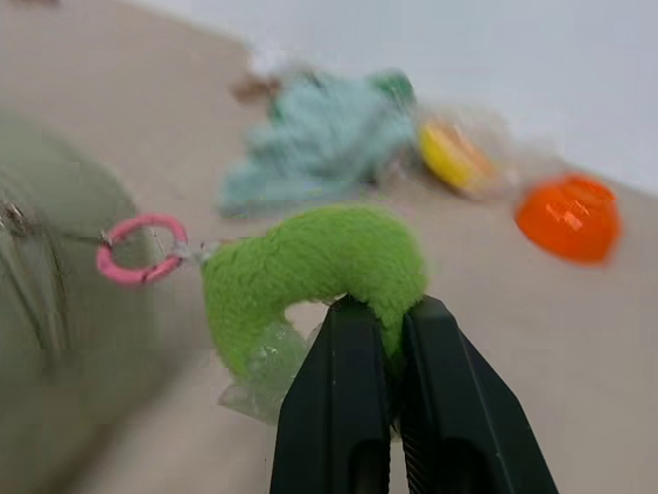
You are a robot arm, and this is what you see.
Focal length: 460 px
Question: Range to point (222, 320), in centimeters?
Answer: ~10.8cm

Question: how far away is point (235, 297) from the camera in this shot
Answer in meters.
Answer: ~0.104m

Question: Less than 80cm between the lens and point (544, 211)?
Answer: Yes

